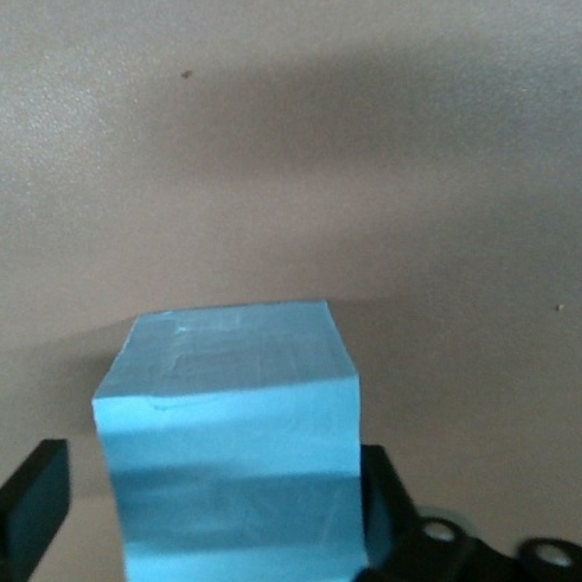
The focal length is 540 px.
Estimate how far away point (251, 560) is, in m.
0.125
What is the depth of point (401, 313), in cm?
17.6
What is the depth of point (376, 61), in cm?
15.7
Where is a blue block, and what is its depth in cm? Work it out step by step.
Location: (229, 405)
Endpoints: (107, 460), (358, 443)
Apparent size = √((358 − 107)² + (460 − 443)²) = 252 px
Physical size ≈ 5.6 cm
Depth = focal length × physical size ÷ apparent size = 540 × 5.6 ÷ 252 = 12.0 cm
